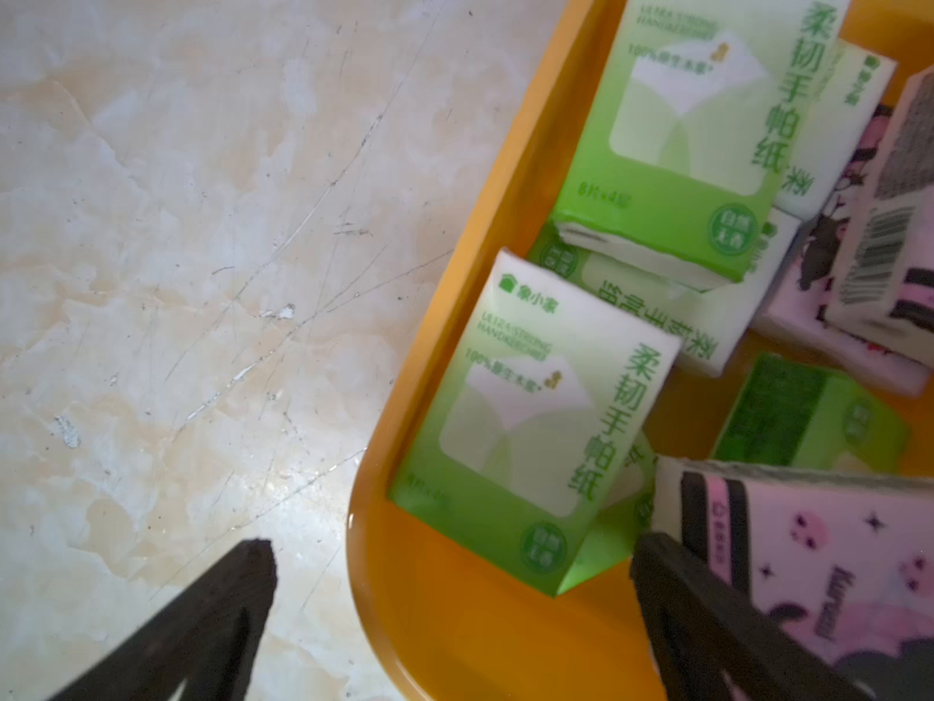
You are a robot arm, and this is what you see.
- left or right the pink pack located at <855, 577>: right
